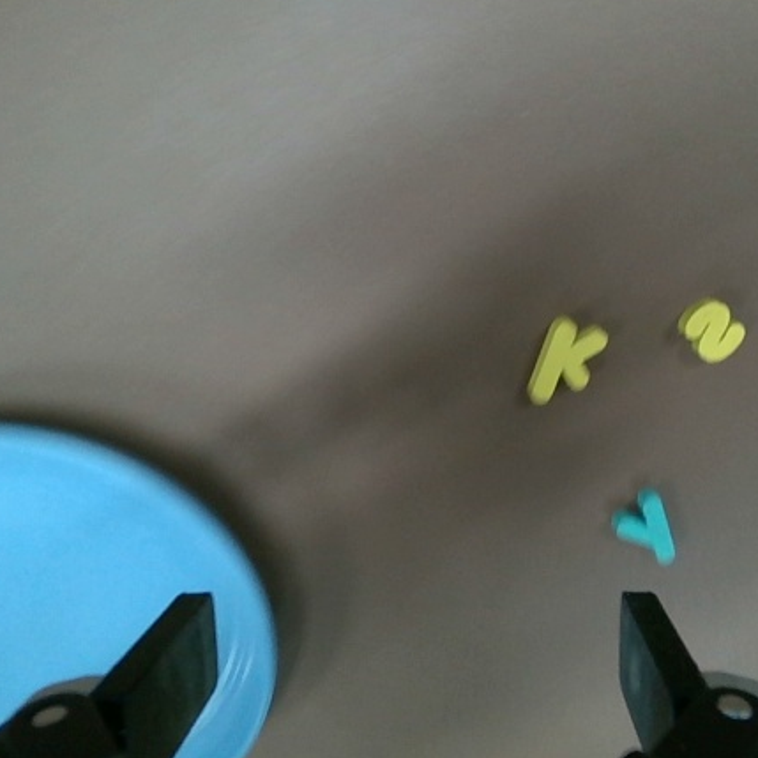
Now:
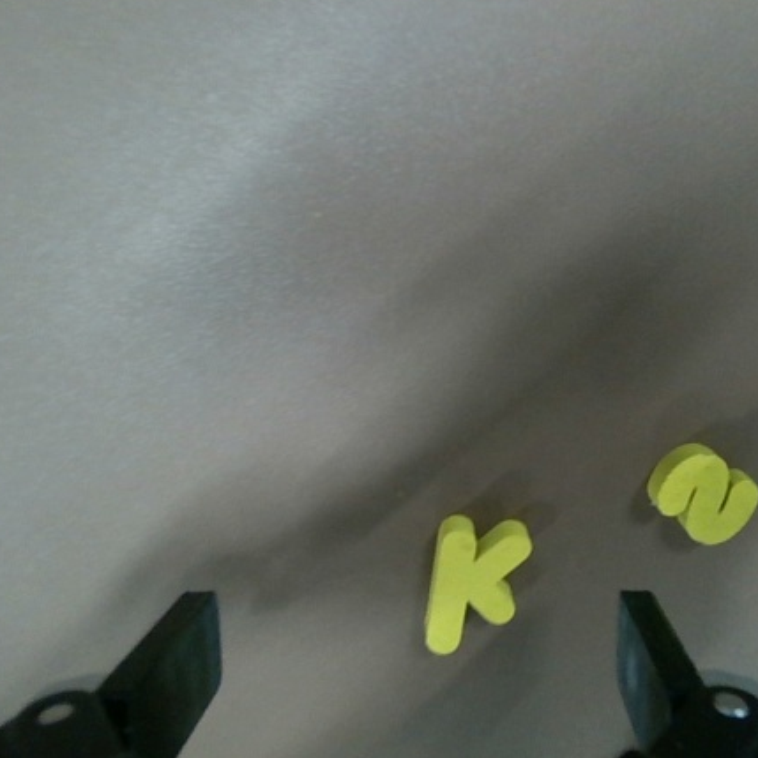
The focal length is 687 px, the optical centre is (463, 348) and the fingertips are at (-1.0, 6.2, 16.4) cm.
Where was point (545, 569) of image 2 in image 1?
[609, 362]
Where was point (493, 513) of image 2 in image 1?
[587, 318]
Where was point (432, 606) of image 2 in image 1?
[537, 371]
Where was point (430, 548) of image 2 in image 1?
[543, 333]
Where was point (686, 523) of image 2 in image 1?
[699, 347]
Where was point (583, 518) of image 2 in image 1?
[638, 333]
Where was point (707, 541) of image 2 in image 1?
[709, 360]
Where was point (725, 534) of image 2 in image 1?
[720, 357]
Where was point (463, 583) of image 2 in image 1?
[562, 359]
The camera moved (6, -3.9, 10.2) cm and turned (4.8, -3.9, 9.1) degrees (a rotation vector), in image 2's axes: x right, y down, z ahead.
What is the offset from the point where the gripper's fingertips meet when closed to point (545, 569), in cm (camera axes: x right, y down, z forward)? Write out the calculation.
Same point in image 1: (609, 362)
Lens distortion: small
Corrected for the turn = (609, 362) rotated by (-4.8, 3.9, -9.1) degrees = (664, 393)
Parallax in y = 393 - 569 = -176 px
Pixels from centre = 393 - 348 = 45 px
Depth = (focal length * move down - pixels from centre * move ahead) / parallax = (687 * (-3.9) - 45 * 10.2) / (-176) = (-2679.3 - 459) / (-176) = -3138.3 / (-176) = 17.8 cm
Right of the camera = (x - centre x) * depth / focal length = (545 - 463) * 17.8 / 687 = 2.1 cm
Down from the camera = (y - centre y) * depth / focal length = (569 - 348) * 17.8 / 687 = 5.7 cm
From the fingertips = (right, down, depth) - fingertips = (2.1, 5.7, 17.8) - (-1.0, 6.2, 16.4) = (3.1, -0.5, 1.4) cm
Between the fingers? maybe
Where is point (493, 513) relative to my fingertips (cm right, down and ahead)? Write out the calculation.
Same point in image 1: (587, 318)
Lens distortion: small
Corrected for the turn = (587, 318) rotated by (-4.8, 3.9, -9.1) degrees = (634, 352)
Parallax in y = 352 - 513 = -161 px
Pixels from centre = 352 - 348 = 4 px
Depth = (focal length * move down - pixels from centre * move ahead) / parallax = (687 * (-3.9) - 4 * 10.2) / (-161) = (-2679.3 - 40.8) / (-161) = -2720.1 / (-161) = 16.9 cm
Right of the camera = (x - centre x) * depth / focal length = (493 - 463) * 16.9 / 687 = 0.7 cm
Down from the camera = (y - centre y) * depth / focal length = (513 - 348) * 16.9 / 687 = 4.1 cm
From the fingertips = (right, down, depth) - fingertips = (0.7, 4.1, 16.9) - (-1.0, 6.2, 16.4) = (1.7, -2.1, 0.5) cm
Between the fingers? no
